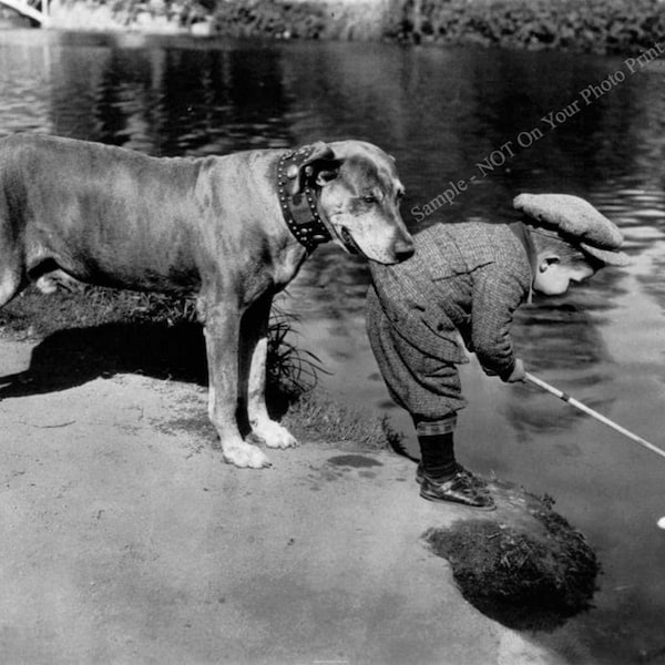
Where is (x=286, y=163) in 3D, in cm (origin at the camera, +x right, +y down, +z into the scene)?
(-24, -90, 528)

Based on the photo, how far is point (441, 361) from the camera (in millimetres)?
5430

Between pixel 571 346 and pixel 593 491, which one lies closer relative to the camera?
pixel 593 491

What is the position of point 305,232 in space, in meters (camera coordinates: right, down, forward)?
(-0.14, -0.53, 5.29)

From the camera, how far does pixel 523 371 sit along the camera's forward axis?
5578mm

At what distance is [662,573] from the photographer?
571cm

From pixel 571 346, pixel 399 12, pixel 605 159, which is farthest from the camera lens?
pixel 399 12

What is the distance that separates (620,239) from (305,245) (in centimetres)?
168

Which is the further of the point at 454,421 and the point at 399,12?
the point at 399,12

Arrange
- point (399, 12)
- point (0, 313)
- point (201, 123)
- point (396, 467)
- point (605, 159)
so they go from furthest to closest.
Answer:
point (399, 12), point (201, 123), point (605, 159), point (0, 313), point (396, 467)

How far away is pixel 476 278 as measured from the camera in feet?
17.1

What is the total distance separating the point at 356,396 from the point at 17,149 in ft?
12.2

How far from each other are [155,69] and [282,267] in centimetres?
2825

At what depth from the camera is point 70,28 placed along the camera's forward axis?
48375mm

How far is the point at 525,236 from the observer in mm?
5328

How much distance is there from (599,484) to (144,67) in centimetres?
2828

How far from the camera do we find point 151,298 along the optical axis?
27.8 feet

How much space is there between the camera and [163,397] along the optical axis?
6.61m

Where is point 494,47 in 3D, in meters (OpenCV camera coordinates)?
(5.83, -10.24, 35.66)

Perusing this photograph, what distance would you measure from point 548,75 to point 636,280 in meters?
18.2

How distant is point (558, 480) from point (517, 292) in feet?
7.84

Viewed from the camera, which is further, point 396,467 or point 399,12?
point 399,12

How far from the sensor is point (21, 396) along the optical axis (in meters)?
6.37
